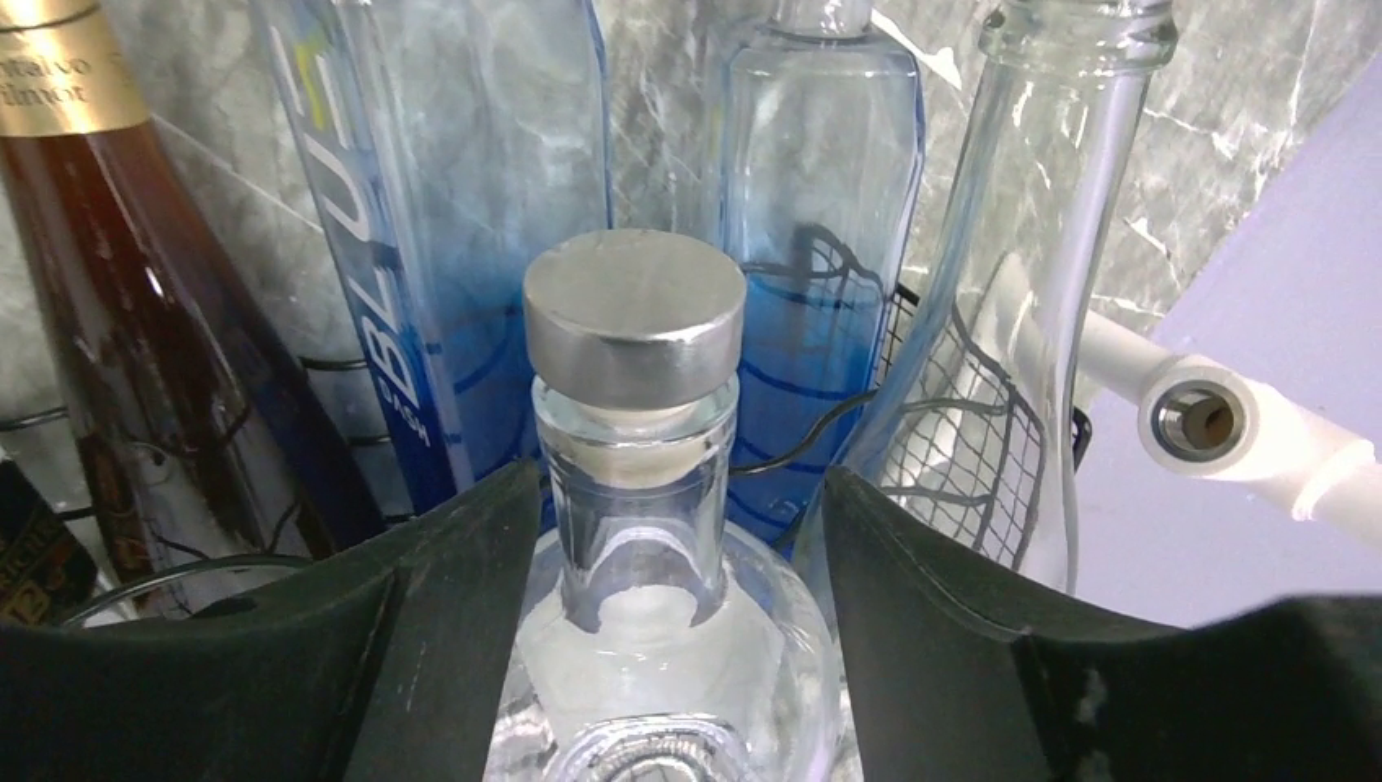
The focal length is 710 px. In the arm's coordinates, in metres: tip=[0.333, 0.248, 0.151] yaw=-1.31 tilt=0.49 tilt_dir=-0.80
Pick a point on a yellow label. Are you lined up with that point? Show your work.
Yellow label: at (69, 90)
Spot straight below the gripper: (676, 476)
Offset right in the image: about -0.096 m
Offset up in the image: about 0.068 m
Image right, in the arm's axes = (cos(yaw), sin(yaw)) = (cos(-1.31), sin(-1.31)) = (0.258, -0.966)
Image up, in the arm's axes = (-sin(yaw), cos(yaw)) = (0.966, 0.258)
Move = offset right * image right + offset up * image up = -0.096 * (0.258, -0.966) + 0.068 * (0.966, 0.258) = (0.041, 0.110) m
Target = tip + move = (0.333, 0.248) + (0.041, 0.110) = (0.374, 0.358) m
Length of the move = sqrt(0.041^2 + 0.110^2) = 0.117 m
Lined up (within 0.02 m)? 0.117 >= 0.02, so no
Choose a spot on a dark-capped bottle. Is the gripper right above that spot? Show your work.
Dark-capped bottle: at (222, 473)
Spot straight below the gripper: (676, 476)
Offset right in the image: about -0.103 m
Offset up in the image: about -0.030 m
Image right, in the arm's axes = (cos(yaw), sin(yaw)) = (cos(-1.31), sin(-1.31)) = (0.258, -0.966)
Image up, in the arm's axes = (-sin(yaw), cos(yaw)) = (0.966, 0.258)
Move = offset right * image right + offset up * image up = -0.103 * (0.258, -0.966) + (-0.030) * (0.966, 0.258) = (-0.056, 0.092) m
Target = tip + move = (0.333, 0.248) + (-0.056, 0.092) = (0.277, 0.340) m
Length of the move = sqrt((-0.056)^2 + 0.092^2) = 0.108 m
Lined up (within 0.02 m)? 0.108 >= 0.02, so no
